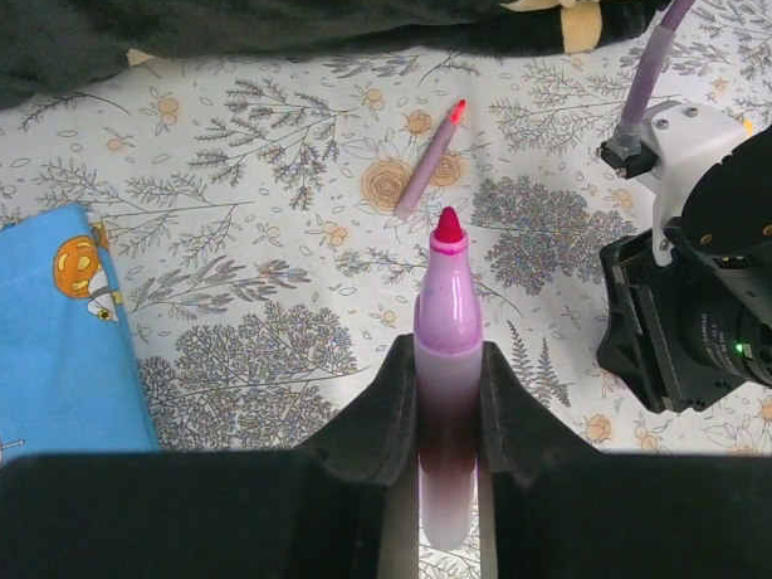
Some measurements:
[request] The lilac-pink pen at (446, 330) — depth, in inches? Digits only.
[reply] 4.1
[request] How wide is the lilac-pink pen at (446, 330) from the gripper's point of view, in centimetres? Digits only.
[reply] 1.3
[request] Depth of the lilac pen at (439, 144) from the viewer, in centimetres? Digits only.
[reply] 38.8
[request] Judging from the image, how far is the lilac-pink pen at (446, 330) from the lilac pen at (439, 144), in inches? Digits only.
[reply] 11.9
